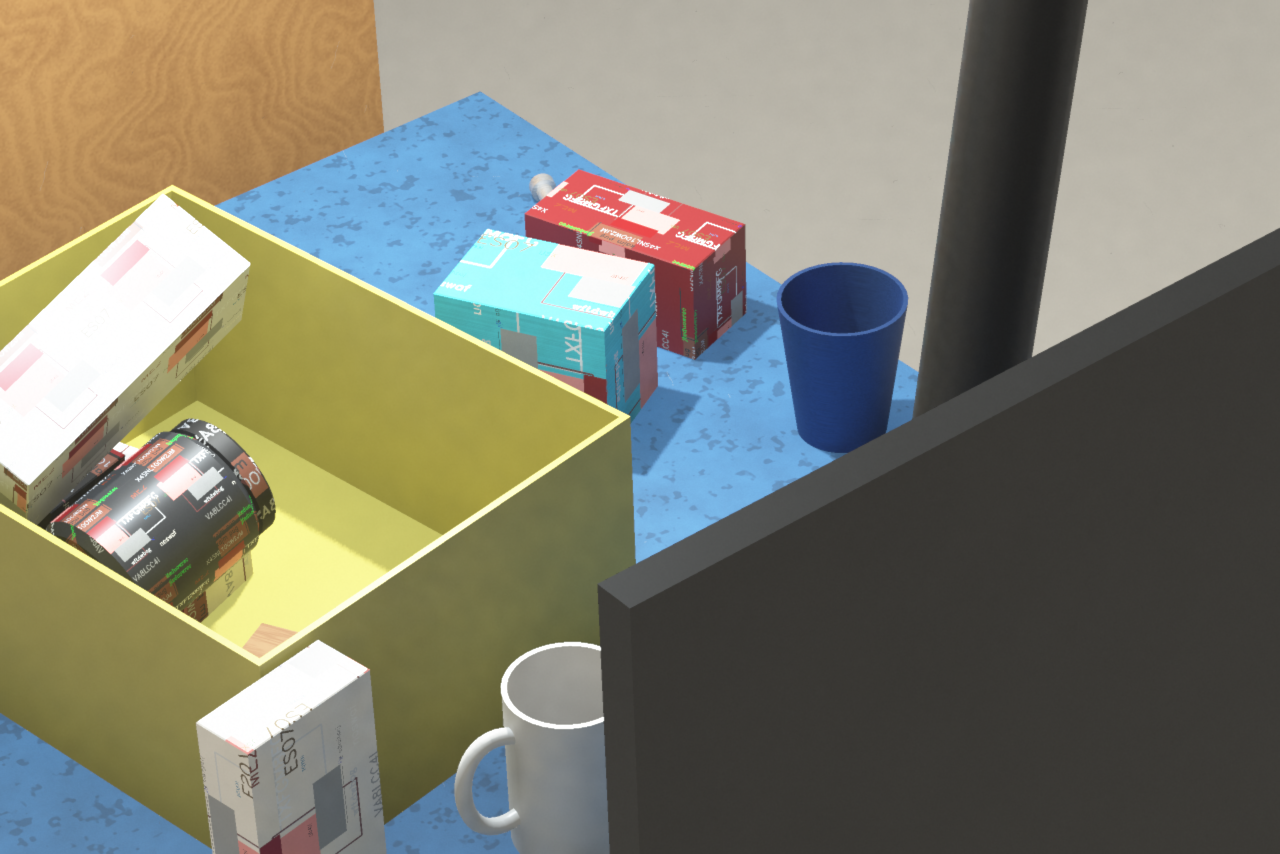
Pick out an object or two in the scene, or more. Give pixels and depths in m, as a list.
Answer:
- box [661, 239]: 2.555 m

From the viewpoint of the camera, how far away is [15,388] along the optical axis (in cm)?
220.8

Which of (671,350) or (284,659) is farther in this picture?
(671,350)

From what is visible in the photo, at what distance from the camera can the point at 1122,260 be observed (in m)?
4.360

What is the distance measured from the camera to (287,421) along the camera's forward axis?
97.52 inches

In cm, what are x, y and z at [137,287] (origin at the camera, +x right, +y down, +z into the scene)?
(-29.9, -8.3, 224.9)

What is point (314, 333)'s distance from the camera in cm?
240.7

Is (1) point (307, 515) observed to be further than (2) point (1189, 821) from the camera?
Yes

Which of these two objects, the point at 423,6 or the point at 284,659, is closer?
the point at 284,659

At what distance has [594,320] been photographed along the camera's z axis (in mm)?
2435

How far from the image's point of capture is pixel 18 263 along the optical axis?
112.31 inches

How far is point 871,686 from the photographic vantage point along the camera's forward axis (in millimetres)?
1570

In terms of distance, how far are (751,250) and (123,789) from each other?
225.6 centimetres

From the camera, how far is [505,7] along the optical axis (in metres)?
4.876

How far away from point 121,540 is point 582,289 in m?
0.409

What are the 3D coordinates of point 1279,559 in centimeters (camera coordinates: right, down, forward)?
(29.2, 6.1, 173.0)

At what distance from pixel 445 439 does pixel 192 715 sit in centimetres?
31.0

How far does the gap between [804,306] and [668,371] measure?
126mm
